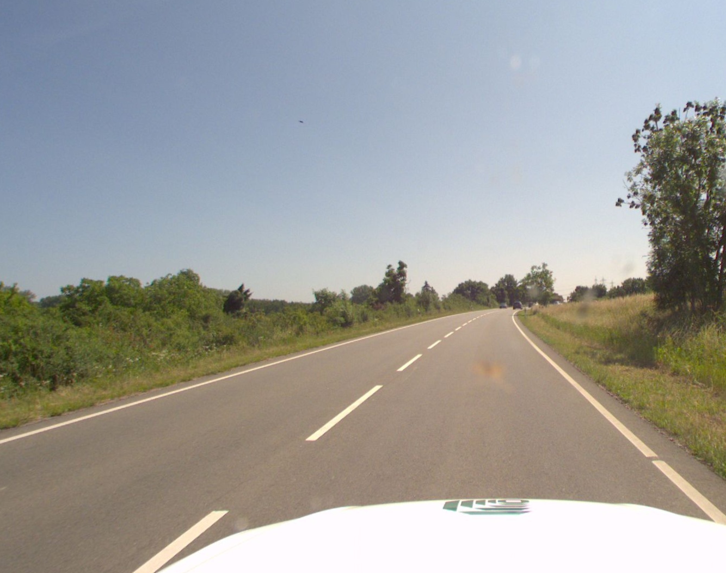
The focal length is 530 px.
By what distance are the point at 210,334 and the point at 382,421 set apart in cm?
1438

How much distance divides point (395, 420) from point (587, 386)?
3.93m

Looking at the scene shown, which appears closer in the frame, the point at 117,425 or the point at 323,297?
the point at 117,425

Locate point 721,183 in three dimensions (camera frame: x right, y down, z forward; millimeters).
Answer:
(12553, -3627, 16383)

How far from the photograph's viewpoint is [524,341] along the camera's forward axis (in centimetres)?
1899

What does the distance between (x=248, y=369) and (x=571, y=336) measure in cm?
1455

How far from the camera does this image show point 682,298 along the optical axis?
17812 millimetres

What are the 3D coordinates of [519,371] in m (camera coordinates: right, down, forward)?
(3.42, 1.82, 10.97)

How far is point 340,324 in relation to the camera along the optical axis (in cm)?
3504

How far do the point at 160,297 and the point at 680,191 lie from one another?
59976 mm

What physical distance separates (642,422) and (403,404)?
3.42 metres

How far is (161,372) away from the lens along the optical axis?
14.2 m

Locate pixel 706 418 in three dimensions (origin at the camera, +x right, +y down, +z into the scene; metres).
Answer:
(4.27, 1.63, 5.80)

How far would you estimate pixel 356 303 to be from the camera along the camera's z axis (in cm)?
4242

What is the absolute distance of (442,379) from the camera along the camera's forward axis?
10216 millimetres

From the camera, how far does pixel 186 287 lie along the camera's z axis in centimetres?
6814

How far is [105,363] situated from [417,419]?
978cm

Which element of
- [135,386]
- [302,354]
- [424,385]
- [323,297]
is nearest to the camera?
[424,385]

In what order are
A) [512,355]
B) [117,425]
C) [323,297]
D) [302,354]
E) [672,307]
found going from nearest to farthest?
[117,425], [512,355], [302,354], [672,307], [323,297]

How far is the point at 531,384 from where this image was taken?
29.7 feet

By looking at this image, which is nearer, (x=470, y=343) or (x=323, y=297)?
(x=470, y=343)

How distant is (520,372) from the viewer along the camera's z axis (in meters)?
10.6

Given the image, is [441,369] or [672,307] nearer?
[441,369]
